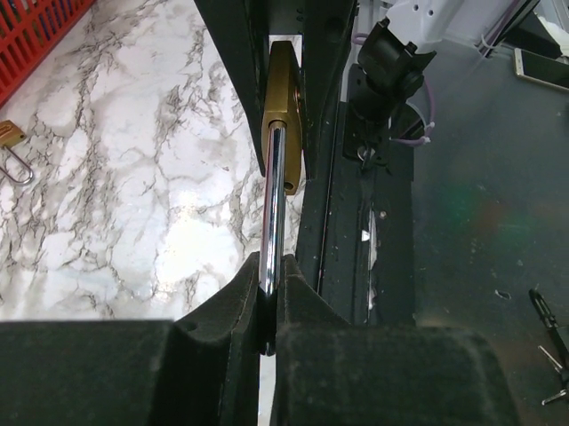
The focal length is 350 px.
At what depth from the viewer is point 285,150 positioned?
0.136m

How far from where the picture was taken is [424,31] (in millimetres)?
395

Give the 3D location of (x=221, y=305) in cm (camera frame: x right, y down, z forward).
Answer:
(-1.7, 2.3, 9.0)

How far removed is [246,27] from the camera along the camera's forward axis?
0.430ft

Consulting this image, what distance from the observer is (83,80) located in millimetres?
466

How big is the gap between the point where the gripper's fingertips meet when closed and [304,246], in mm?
294

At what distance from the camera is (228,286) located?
0.106 m

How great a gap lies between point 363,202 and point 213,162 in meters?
0.211

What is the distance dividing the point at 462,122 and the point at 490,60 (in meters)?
0.213

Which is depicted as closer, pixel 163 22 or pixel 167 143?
pixel 167 143

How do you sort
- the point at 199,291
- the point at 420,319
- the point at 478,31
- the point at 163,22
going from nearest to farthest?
the point at 199,291
the point at 420,319
the point at 163,22
the point at 478,31

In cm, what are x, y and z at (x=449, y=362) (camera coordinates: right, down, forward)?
(1.5, 1.3, 3.2)

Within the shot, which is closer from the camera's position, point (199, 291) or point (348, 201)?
point (199, 291)

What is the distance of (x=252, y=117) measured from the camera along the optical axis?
0.161 meters

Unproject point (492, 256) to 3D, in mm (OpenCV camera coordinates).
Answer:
(295, 57, 496)

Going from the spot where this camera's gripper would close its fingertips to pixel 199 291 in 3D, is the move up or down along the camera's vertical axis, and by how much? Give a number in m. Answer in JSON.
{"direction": "down", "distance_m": 0.064}

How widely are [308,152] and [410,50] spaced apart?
321 mm

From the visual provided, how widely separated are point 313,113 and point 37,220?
36.3 centimetres

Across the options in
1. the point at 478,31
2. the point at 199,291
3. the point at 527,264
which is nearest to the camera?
the point at 199,291

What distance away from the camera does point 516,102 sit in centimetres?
66.4

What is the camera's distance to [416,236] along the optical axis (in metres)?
0.481

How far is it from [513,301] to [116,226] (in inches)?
20.54

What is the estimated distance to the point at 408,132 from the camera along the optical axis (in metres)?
0.564

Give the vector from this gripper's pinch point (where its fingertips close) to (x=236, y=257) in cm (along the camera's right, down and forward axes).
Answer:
(-5.3, 2.9, 26.3)

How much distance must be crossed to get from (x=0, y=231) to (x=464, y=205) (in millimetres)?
596

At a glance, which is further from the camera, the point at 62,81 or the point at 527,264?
the point at 527,264

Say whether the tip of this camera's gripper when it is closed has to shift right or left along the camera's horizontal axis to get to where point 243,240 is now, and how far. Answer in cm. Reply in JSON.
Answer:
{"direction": "left", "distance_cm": 4.7}
